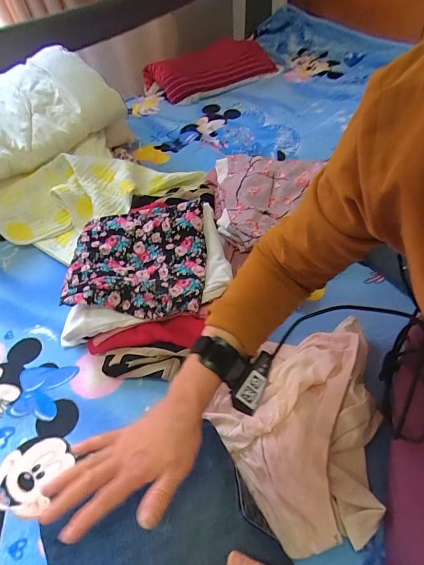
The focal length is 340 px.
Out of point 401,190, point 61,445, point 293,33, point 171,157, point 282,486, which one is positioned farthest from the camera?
point 293,33

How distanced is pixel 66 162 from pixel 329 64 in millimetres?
1029

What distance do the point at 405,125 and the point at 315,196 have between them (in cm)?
11.2

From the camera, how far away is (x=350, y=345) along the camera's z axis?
0.51m

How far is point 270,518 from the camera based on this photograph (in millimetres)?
416

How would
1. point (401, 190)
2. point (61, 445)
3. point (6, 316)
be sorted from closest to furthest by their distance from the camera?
1. point (401, 190)
2. point (61, 445)
3. point (6, 316)

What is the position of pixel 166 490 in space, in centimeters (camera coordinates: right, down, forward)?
(-4.3, 19.8, 32.0)

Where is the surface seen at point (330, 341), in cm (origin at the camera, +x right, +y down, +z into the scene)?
(18.4, 9.1, 52.4)

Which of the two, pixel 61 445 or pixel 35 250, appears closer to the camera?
pixel 61 445

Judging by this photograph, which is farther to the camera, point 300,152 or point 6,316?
point 300,152

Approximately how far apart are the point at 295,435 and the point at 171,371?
20.4 cm

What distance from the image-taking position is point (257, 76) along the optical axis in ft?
4.23

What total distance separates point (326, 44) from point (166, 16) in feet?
2.01

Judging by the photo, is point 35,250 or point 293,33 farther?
point 293,33

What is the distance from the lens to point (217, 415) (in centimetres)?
48.9

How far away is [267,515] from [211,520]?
3.36 inches

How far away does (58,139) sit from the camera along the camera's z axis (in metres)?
0.81

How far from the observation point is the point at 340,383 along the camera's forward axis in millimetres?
481

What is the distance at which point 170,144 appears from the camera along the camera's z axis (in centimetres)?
105.8

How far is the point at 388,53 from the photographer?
3.889 ft

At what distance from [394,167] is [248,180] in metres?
0.52

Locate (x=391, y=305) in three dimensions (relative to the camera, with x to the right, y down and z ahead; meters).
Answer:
(0.327, 0.042, 0.612)

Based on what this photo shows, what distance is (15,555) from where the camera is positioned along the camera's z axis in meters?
0.42
